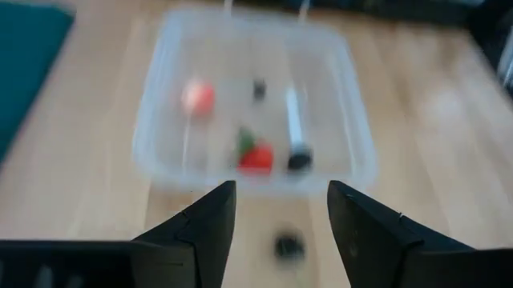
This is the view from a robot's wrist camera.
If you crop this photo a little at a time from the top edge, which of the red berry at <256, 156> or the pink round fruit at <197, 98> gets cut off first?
the pink round fruit
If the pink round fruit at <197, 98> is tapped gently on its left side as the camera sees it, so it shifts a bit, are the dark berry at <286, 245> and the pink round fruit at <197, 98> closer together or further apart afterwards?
closer together
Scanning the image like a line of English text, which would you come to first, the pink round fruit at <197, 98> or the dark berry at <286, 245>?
the pink round fruit
